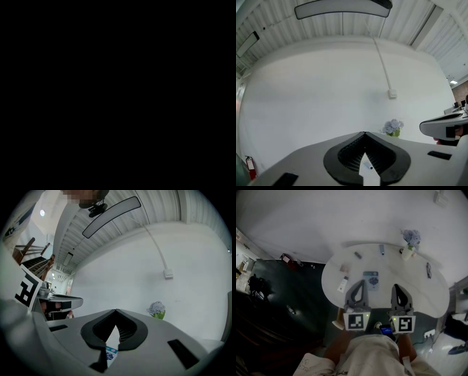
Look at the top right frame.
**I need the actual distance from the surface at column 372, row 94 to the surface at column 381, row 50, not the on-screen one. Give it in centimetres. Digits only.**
77.7

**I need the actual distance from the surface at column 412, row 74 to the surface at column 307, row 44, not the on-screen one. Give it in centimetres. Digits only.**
177.0

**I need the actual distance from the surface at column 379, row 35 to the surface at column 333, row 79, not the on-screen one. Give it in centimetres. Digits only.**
123.1

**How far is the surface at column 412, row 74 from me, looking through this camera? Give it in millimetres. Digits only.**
771

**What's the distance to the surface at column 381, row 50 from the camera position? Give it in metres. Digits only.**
0.947

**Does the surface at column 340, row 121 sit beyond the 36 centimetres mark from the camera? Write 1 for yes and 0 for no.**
1

